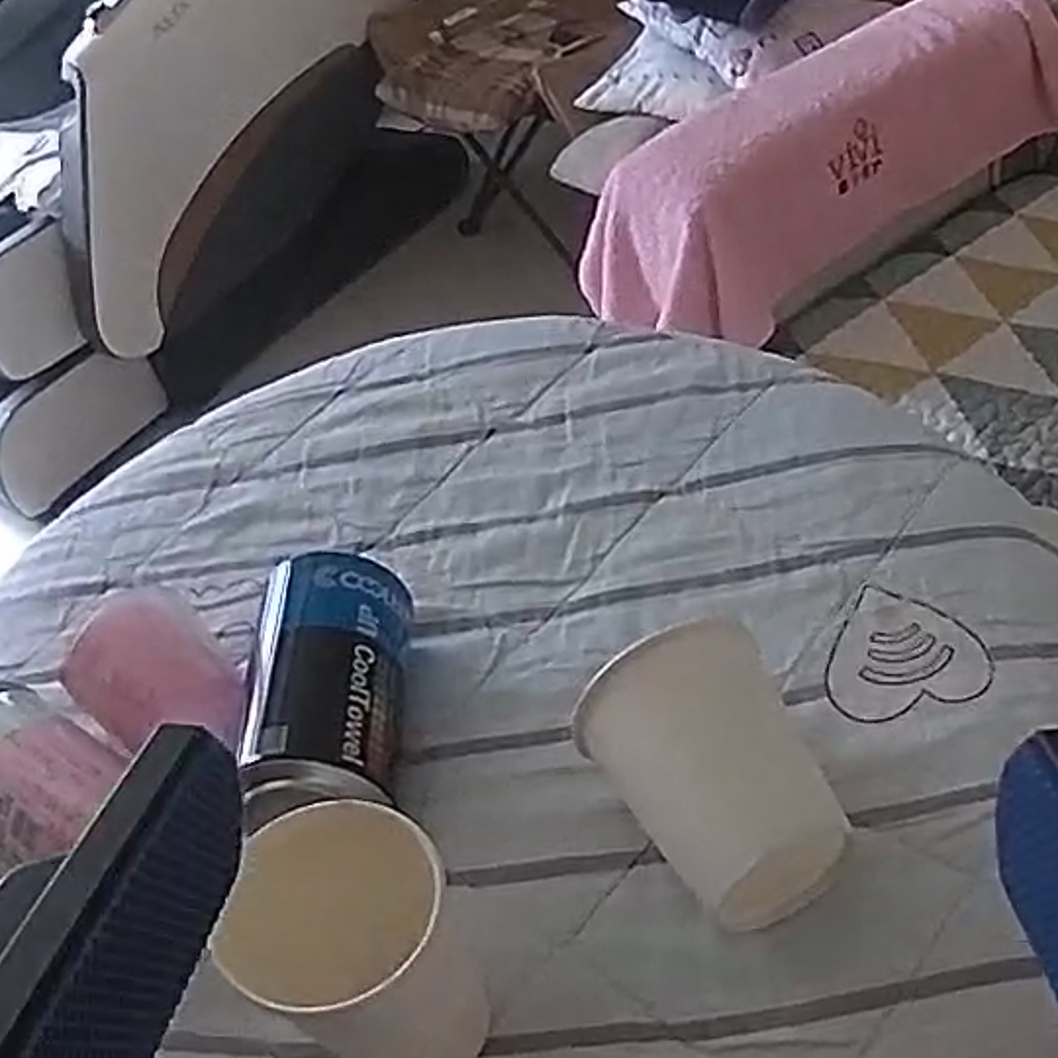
[request] What's the straight distance from the pink cup at pixel (149, 663) over to the white paper cup at pixel (694, 733)? Report lengths in inches. Just the number.
[reply] 9.1
[request] Is it the white paper cup at pixel (694, 733) or the pink cup at pixel (149, 663) that's farther from the camera?
[reply] pink cup
[request] Planning a pinch grasp: is the white paper cup at pixel (694, 733) narrower than the 1.3 inches finger gap? (yes/no)
[reply] No.
[request] Whats the length of the white paper cup at pixel (694, 733)
Report lengths in inches. Just the number.
[reply] 4.0
[request] Work out how far the blue can at pixel (324, 723) is from the camera's viewpoint. Report lengths in inches. Just the number.
[reply] 16.5
